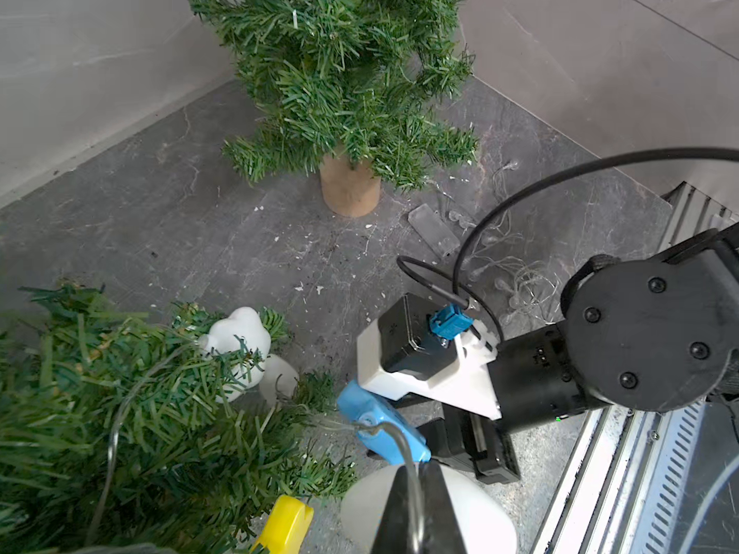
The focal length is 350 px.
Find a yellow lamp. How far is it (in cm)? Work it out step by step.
Location: (291, 516)
Opposite edges: (261, 533), (299, 547)
Apparent span = √((299 - 261)² + (547 - 533)²) = 40 px
Physical span ≈ 2.1 cm
Depth = focal length × physical span / apparent span = 350 × 2.1 / 40 = 18.4 cm
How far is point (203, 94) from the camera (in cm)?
54.0
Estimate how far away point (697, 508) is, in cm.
39.8
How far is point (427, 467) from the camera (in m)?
0.09
